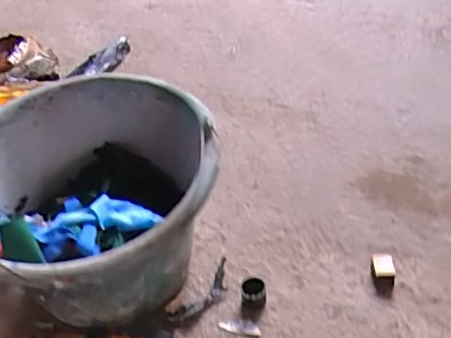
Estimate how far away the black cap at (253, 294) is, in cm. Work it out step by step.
Opposite edges: (253, 277), (253, 308)
Real span ≈ 3.0 cm
Span in the image = 308 - 277 = 31 px
Focal length ≈ 570 px
Distance = focal length × real span / span in the image = 570 × 3.0 / 31 = 55.2 cm
